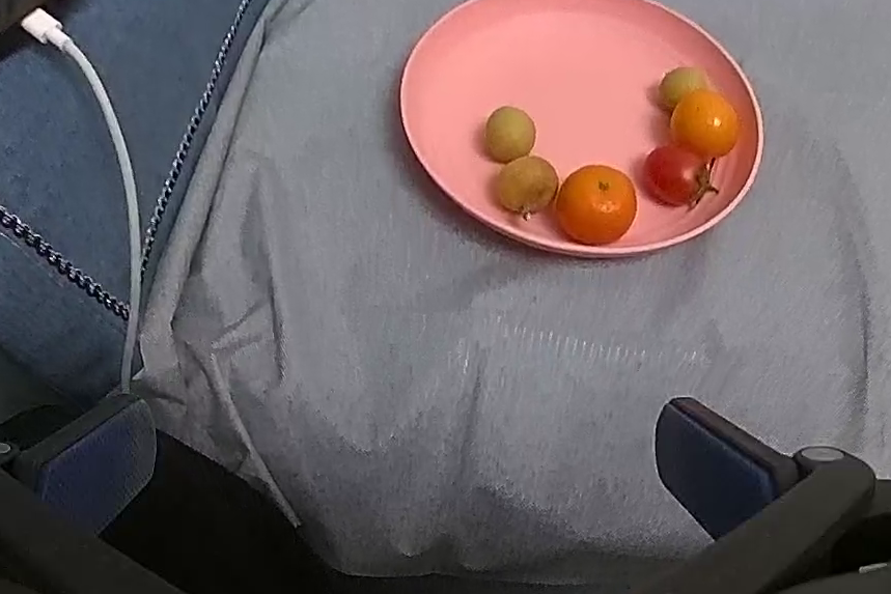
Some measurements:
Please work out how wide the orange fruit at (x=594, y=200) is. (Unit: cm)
4.0cm or so.
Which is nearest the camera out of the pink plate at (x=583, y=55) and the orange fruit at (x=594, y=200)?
The orange fruit is closer to the camera.
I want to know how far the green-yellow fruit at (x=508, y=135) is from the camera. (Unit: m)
0.401m.
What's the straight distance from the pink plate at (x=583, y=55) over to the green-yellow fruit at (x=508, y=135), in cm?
That's roughly 9.2cm.
